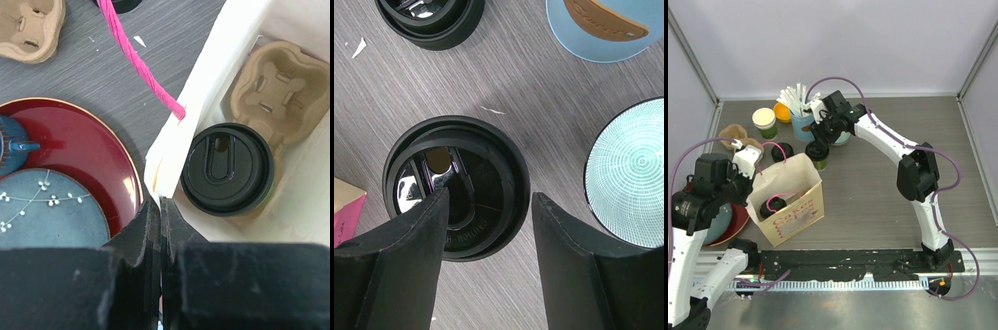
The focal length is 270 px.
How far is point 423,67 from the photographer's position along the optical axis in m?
0.26

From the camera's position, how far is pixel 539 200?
124 mm

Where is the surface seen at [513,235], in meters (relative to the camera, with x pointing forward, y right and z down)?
(0.157, 0.009, 0.041)

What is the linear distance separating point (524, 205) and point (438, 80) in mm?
164

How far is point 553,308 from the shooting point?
9.4 cm

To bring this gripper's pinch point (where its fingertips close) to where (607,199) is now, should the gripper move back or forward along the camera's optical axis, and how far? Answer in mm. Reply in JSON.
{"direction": "forward", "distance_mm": 78}

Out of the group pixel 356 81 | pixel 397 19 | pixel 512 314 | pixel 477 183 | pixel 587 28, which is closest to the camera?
pixel 477 183

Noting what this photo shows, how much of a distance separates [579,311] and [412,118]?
0.24 m

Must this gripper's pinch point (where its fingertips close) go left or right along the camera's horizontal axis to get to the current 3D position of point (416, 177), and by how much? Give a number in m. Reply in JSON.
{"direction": "left", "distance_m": 0.040}

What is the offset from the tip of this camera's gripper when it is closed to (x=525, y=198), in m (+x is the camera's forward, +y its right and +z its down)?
(0.003, 0.021, 0.001)

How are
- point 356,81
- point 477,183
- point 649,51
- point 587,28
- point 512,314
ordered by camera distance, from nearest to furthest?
point 477,183
point 587,28
point 649,51
point 356,81
point 512,314

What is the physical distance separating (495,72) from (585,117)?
0.304 ft

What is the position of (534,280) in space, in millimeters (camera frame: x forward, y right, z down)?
(281, 37, 121)

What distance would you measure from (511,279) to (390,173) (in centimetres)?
19.3

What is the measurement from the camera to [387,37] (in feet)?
0.83

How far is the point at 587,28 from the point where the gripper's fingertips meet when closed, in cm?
12.4

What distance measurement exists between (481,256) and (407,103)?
176mm

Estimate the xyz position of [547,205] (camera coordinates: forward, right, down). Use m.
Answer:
(0.117, 0.021, 0.017)

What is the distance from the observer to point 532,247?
27.5 centimetres

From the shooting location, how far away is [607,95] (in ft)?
0.80

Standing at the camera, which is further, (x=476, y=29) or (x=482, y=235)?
(x=476, y=29)

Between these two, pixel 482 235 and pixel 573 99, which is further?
pixel 573 99

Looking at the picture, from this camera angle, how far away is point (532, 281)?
28.1 centimetres

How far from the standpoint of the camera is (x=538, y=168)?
0.26 meters

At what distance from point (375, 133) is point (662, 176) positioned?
0.899 feet

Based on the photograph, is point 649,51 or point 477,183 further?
point 649,51

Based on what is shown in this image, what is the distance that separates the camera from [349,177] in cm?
28.5
